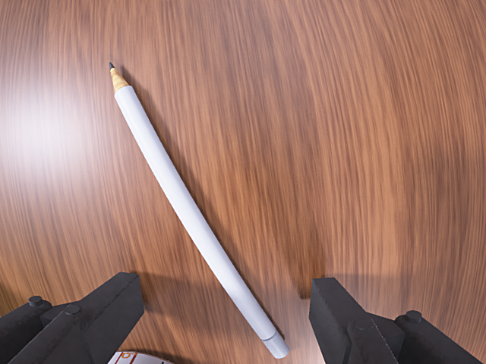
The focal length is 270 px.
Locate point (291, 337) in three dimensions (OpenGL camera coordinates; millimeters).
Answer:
(20, -66, -99)

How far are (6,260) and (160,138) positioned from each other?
11.2 centimetres

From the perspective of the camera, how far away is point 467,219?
0.306ft

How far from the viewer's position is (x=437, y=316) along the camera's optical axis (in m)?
0.098

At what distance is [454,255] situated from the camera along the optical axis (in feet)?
0.311

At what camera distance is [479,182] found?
9.2 cm

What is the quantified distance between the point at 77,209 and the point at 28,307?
0.049 m

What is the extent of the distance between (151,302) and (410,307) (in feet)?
0.377

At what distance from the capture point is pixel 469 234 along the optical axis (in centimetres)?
9.4

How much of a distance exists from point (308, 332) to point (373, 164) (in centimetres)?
7.4

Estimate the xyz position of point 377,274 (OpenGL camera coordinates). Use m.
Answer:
(0.055, -0.038, -0.096)

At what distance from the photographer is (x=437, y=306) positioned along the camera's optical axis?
0.319 feet

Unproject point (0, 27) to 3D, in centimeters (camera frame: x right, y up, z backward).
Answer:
(-13.7, 8.7, -8.8)

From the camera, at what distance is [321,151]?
0.092 m

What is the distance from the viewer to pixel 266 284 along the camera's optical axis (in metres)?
0.097

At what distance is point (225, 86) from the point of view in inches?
3.56
